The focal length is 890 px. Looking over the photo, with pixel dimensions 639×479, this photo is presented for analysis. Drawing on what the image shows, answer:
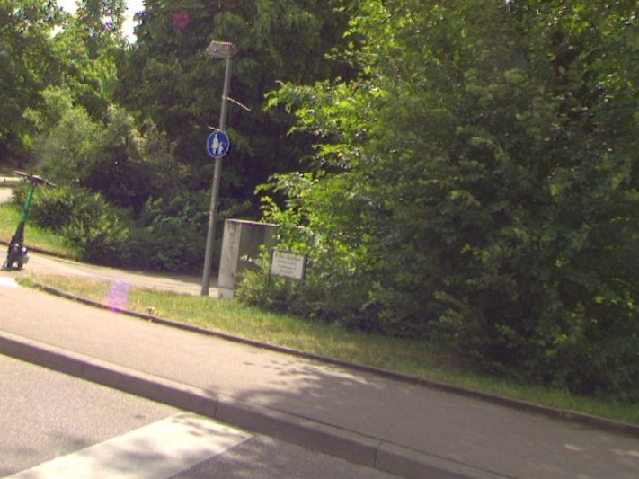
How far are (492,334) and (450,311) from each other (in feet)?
1.37

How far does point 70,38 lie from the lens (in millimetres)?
27323

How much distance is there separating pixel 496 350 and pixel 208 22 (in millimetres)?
17199

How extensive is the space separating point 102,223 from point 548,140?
12.4 metres

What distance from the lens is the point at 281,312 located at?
12.4m

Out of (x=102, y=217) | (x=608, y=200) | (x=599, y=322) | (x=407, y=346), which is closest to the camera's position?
(x=608, y=200)

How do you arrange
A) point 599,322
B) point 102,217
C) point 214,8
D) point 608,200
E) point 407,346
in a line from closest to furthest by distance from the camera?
point 608,200 → point 599,322 → point 407,346 → point 102,217 → point 214,8

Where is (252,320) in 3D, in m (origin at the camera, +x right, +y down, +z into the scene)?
(-0.79, 0.88, 10.27)

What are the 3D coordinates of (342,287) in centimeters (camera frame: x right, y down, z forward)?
(26, 61, 1243)

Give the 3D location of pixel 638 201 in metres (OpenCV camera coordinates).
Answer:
(2.45, -0.32, 7.69)

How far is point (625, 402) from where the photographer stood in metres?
8.50

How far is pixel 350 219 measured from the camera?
11761 mm

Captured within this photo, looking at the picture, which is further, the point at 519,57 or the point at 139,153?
the point at 139,153

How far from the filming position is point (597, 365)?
8.14m

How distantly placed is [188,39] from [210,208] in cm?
469

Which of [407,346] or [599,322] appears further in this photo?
[407,346]

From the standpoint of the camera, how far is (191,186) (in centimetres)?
2249

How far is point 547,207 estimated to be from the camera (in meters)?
8.35

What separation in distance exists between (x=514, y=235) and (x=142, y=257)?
497 inches

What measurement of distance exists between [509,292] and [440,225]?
78 centimetres

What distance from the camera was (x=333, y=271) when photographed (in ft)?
42.0

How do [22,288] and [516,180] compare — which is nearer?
[516,180]

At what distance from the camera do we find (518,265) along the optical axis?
8091 millimetres
